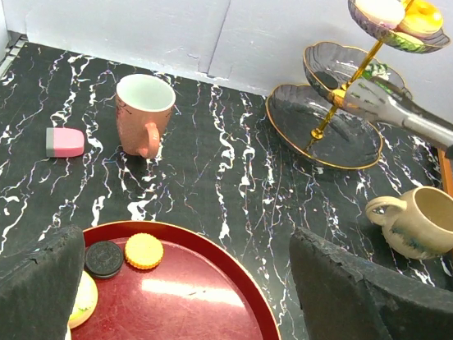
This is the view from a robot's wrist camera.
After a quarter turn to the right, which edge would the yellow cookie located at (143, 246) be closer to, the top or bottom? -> Top
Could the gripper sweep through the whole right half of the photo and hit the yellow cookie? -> No
